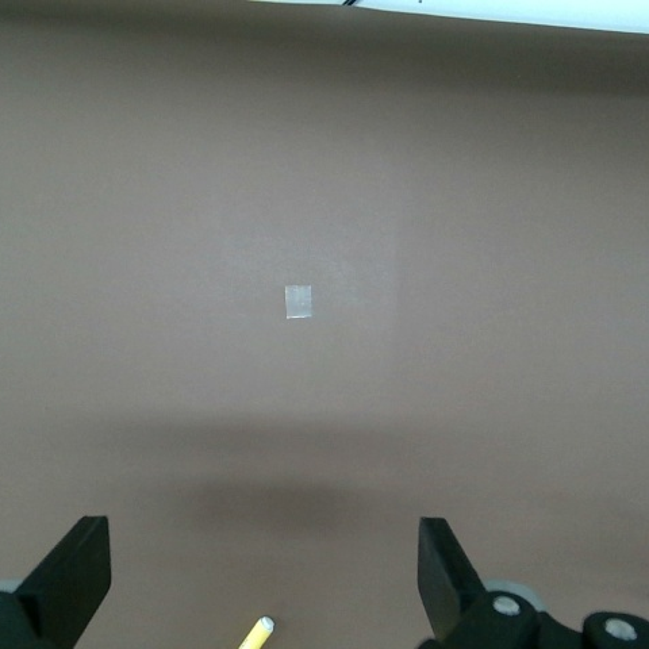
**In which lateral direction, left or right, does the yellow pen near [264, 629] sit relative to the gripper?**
Confirmed: left.

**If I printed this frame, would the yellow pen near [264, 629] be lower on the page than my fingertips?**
Yes.

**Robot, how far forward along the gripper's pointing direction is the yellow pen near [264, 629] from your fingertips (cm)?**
That'd be 28.9 cm.

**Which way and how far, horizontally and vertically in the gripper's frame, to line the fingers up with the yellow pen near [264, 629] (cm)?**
Move the gripper 2.0 cm left and 23.6 cm down.

